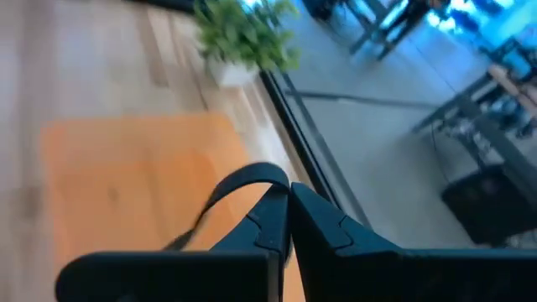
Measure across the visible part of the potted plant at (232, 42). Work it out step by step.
Real span ~ 12.6 cm
Endpoints: (201, 44), (288, 40)
Span in pixels = sqrt((288 - 201)**2 + (44 - 40)**2) = 87 px
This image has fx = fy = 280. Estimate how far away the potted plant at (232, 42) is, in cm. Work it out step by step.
Distance from the camera = focal length * real span / span in pixels = 280 * 12.6 / 87 = 40.6 cm
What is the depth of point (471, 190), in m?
2.183
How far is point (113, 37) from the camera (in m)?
0.413
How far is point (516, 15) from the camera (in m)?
3.408
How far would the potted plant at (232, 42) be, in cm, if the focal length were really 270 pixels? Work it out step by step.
Distance from the camera = focal length * real span / span in pixels = 270 * 12.6 / 87 = 39.1 cm
